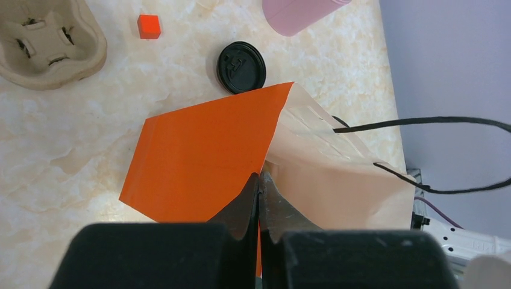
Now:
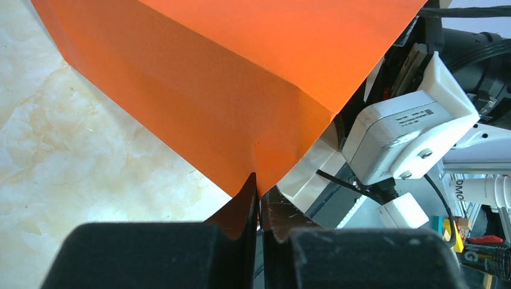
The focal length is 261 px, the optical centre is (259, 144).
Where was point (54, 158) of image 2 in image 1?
[104, 195]
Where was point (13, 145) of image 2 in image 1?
[83, 182]
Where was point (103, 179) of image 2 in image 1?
[131, 216]
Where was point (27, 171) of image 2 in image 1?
[85, 201]
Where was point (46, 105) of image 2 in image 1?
[109, 158]
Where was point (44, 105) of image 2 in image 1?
[108, 158]
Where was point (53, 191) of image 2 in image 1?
[96, 218]
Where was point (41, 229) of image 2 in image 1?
hidden
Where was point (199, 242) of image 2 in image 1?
on the gripper
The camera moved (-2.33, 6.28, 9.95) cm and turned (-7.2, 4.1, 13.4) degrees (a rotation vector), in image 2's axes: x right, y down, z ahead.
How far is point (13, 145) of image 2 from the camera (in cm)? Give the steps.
In image 1: (83, 182)
Lens distortion: small
Corrected for the turn = (83, 182) rotated by (7.2, -4.1, -13.4) degrees = (69, 193)
Disparity in x = 69 - 13 = 56 px
Pixels from centre = 69 - 259 = -190 px
Depth = (focal length × move right - pixels from centre × move ahead) / disparity = (261 × (-2.33) - (-190) × 9.95) / 56 = (-608.13 - (-1890.5)) / 56 = 1282.37 / 56 = 22.9 cm
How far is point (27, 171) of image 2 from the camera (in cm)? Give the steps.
In image 1: (85, 201)
Lens distortion: small
Corrected for the turn = (85, 201) rotated by (7.2, -4.1, -13.4) degrees = (77, 211)
Disparity in x = 77 - 27 = 50 px
Pixels from centre = 77 - 259 = -182 px
Depth = (focal length × move right - pixels from centre × move ahead) / disparity = (261 × (-2.33) - (-182) × 9.95) / 50 = (-608.13 - (-1810.9)) / 50 = 1202.77 / 50 = 24.1 cm
